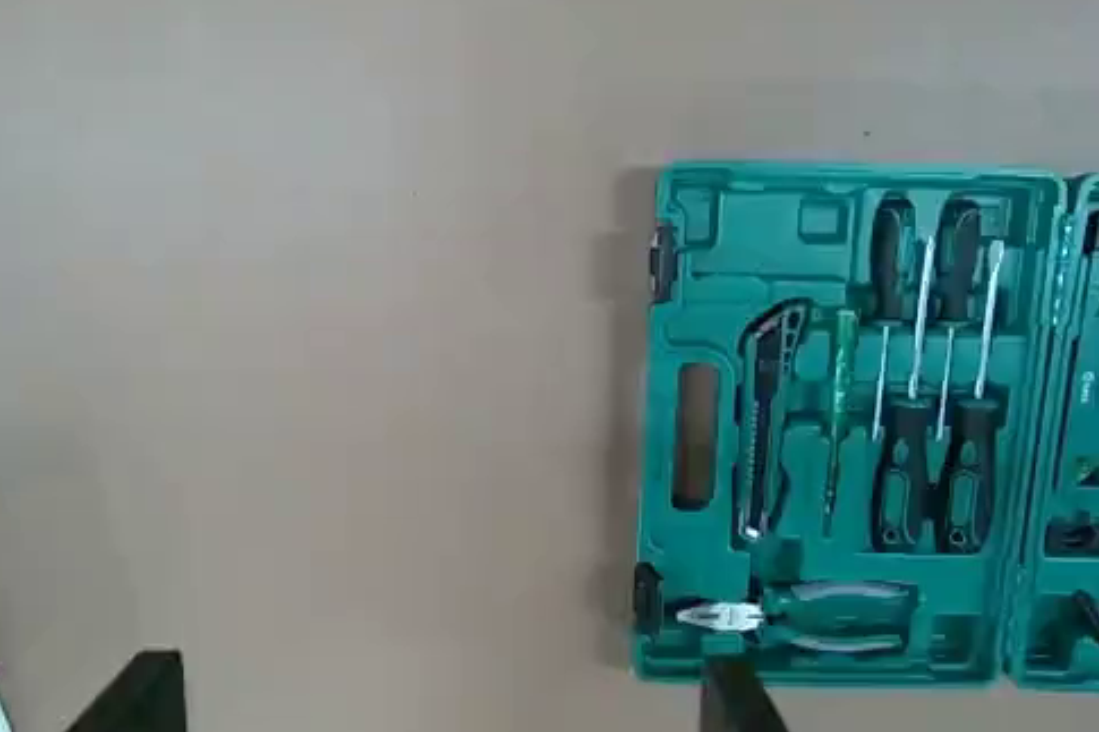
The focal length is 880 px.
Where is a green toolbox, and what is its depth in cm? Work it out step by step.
Location: (932, 415)
Endpoints: (923, 686), (936, 169)
Span in pixels = sqrt((936 - 923)**2 + (686 - 169)**2) = 517 px
Physical span ~ 35.3 cm
Depth = focal length * physical span / span in pixels = 880 * 35.3 / 517 = 60.1 cm
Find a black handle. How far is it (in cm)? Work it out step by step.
Location: (902, 479)
Endpoints: (896, 548), (910, 399)
Span in pixels = sqrt((910 - 896)**2 + (548 - 399)**2) = 150 px
Physical span ~ 10.4 cm
Depth = focal length * physical span / span in pixels = 880 * 10.4 / 150 = 61.0 cm
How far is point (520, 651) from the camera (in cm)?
64.0
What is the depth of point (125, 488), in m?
0.622
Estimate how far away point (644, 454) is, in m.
0.589
